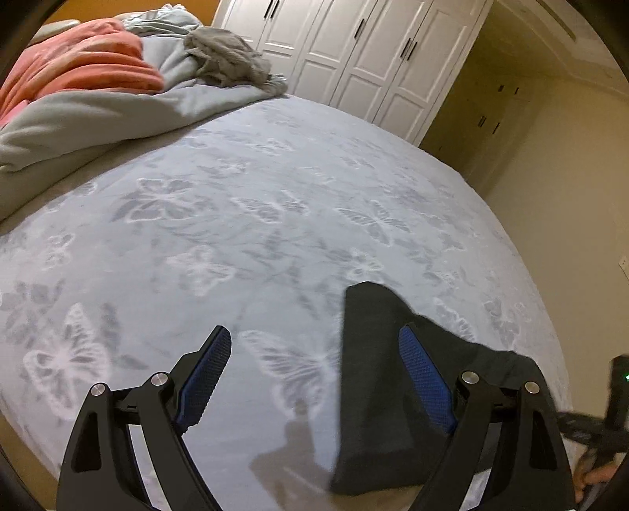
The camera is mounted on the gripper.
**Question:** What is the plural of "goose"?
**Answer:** Geese

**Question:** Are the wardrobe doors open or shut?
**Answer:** Shut

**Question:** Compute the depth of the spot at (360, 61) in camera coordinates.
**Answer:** ~149.6 cm

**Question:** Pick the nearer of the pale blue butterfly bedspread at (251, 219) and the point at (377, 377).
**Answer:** the point at (377, 377)

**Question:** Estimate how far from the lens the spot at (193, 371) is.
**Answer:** ~7.5 cm

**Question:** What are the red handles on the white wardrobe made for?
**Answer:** The handles are dark, not red; they're for opening the doors.

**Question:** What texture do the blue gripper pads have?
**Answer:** Ridged

